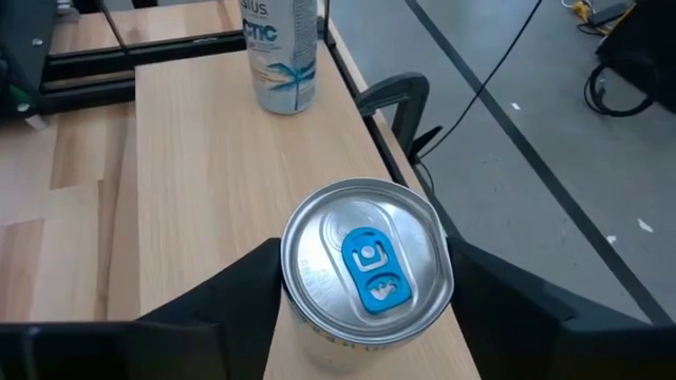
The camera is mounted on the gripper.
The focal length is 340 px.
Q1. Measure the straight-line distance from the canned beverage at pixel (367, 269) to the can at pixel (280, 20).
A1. ~20.2 cm.

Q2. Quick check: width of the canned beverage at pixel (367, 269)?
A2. ~4.7 cm.

